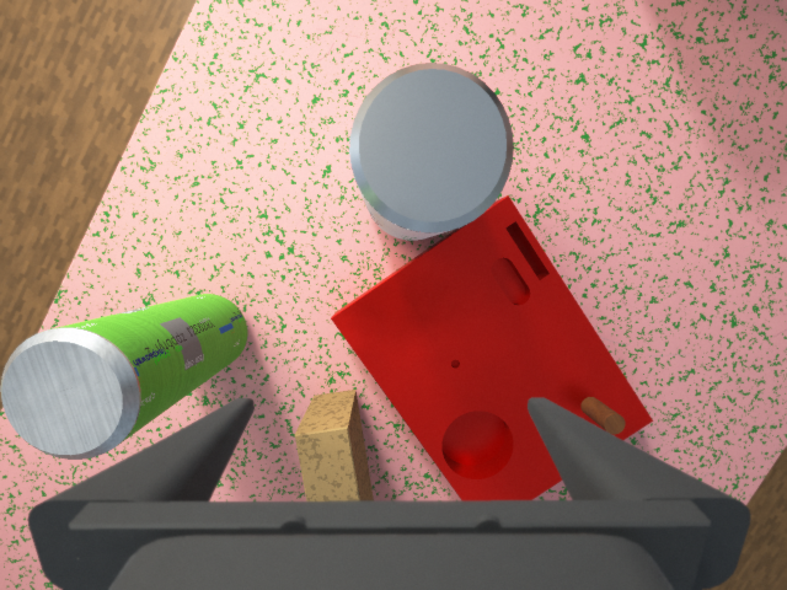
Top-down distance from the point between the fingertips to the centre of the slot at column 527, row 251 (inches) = 4.0
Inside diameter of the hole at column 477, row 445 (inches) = 1.9
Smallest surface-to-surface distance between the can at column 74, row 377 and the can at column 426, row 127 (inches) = 4.4
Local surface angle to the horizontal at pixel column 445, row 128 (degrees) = 0
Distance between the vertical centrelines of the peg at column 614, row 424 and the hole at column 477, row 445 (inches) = 3.2
